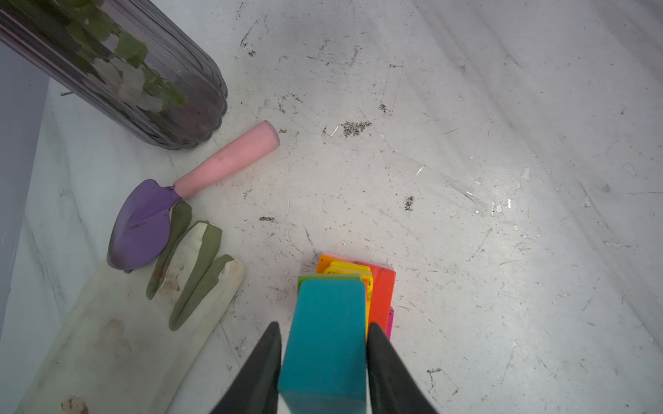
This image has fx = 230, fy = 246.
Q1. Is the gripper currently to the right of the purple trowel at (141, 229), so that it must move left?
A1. yes

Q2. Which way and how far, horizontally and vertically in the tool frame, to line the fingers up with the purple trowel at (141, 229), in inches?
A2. left 6.5 / down 1.0

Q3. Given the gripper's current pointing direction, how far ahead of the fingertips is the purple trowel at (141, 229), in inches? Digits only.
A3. 4.7

